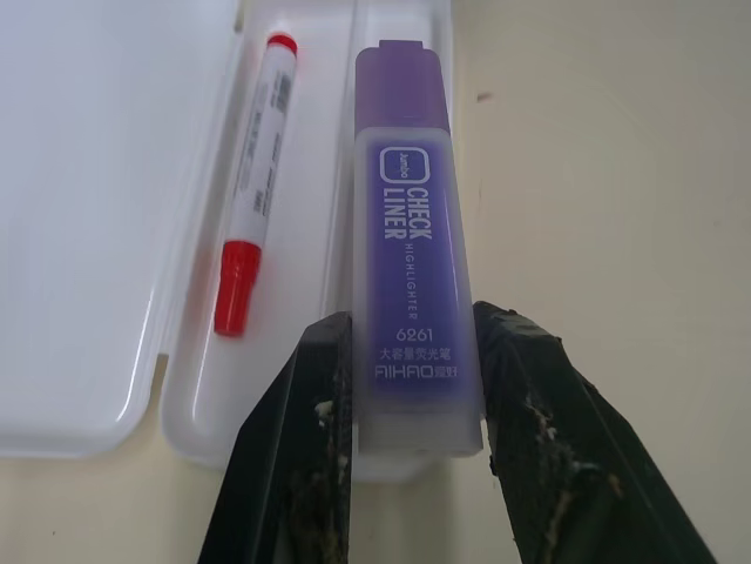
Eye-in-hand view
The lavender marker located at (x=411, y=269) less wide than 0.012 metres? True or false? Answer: false
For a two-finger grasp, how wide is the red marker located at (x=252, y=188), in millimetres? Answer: 13 millimetres, roughly.
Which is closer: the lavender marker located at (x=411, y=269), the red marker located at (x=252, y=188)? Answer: The lavender marker sits closer.
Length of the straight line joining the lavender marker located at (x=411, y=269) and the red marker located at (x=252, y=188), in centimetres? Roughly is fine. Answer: About 10 centimetres.
